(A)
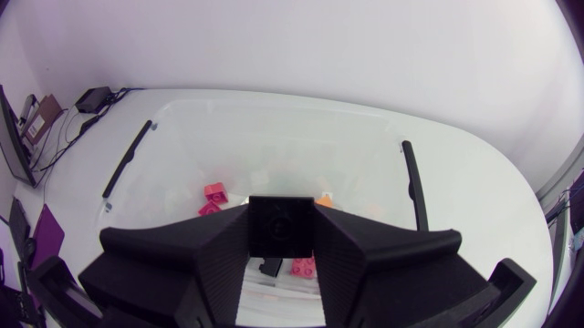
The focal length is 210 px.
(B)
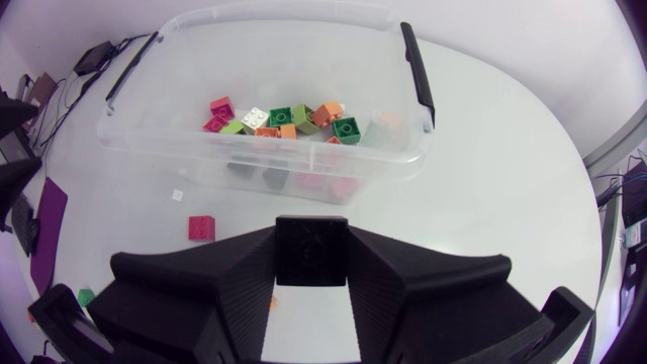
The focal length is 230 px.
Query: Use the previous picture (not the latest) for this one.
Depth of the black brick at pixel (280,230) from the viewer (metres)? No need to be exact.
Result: 0.10
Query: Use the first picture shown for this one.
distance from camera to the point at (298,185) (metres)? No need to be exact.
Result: 0.30
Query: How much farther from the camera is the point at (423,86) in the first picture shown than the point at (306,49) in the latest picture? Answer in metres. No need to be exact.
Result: 0.16
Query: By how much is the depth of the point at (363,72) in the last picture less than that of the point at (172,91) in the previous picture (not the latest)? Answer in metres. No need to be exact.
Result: 0.32
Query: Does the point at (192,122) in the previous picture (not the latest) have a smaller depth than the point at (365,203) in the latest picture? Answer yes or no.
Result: yes
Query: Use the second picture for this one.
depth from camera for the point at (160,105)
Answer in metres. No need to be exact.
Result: 0.22
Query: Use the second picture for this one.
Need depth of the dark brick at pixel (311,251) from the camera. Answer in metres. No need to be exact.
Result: 0.10
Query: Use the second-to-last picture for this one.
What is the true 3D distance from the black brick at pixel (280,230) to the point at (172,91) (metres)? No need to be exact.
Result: 0.65
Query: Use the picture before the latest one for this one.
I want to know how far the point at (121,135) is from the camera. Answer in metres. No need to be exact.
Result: 0.47
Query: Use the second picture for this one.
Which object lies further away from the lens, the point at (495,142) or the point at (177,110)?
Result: point at (495,142)
